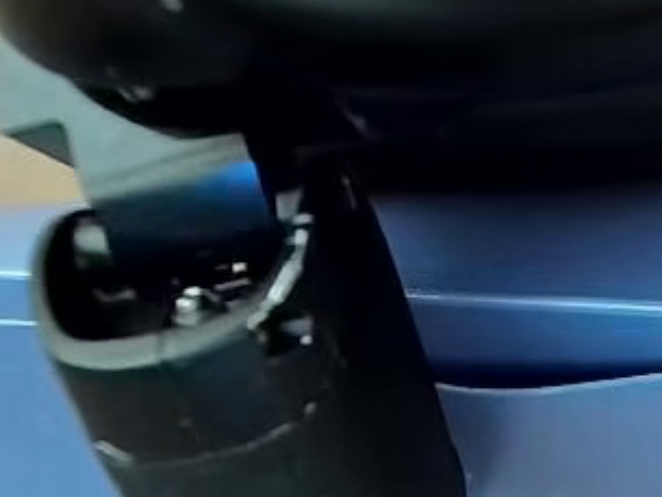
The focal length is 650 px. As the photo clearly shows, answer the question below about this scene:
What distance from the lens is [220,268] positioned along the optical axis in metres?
0.063

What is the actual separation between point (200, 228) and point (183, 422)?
17 millimetres

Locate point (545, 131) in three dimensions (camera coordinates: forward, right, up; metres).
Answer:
(0.068, 0.022, 0.012)

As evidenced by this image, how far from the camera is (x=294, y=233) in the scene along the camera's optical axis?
2.36 inches

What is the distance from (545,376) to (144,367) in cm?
5.3

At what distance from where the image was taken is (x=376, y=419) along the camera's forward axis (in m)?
0.062

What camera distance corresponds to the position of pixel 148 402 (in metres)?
0.056

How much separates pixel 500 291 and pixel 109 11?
0.166 ft

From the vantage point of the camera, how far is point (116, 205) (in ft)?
0.205

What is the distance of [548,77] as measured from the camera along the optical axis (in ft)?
0.170

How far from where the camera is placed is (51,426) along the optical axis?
4.30 inches

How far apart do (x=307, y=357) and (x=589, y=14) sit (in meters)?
0.034

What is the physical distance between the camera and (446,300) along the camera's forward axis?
83 millimetres

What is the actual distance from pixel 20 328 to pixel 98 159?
0.157ft

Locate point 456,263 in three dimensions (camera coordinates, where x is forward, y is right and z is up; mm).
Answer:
(88, 17, -2)

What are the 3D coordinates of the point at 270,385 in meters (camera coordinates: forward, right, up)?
(0.056, -0.005, -0.011)

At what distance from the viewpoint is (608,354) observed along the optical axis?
3.14 inches

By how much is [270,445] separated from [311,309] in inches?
0.50
